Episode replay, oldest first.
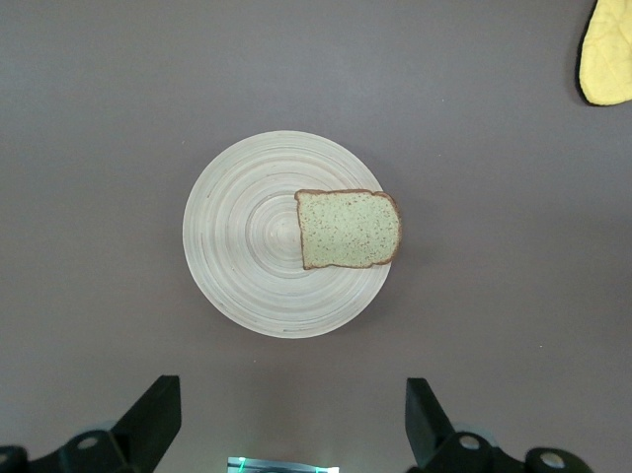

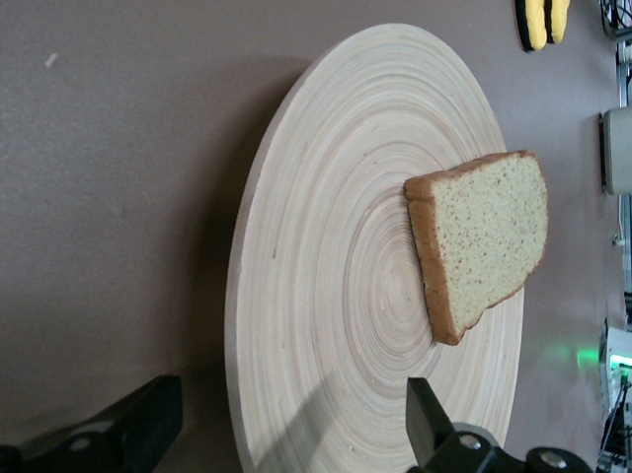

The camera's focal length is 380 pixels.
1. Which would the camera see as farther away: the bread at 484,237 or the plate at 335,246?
the bread
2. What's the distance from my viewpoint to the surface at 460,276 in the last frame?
25.4cm
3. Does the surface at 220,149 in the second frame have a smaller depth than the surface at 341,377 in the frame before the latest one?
yes
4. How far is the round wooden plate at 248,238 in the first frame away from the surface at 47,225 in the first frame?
31.3cm
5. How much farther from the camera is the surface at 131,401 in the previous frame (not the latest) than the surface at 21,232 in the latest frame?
53.8cm
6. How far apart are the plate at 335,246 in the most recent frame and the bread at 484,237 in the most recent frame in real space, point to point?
13.4cm
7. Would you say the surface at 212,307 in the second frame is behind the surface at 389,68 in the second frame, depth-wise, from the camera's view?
no
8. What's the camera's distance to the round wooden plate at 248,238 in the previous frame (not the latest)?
56.6cm
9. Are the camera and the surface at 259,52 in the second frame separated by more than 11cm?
yes
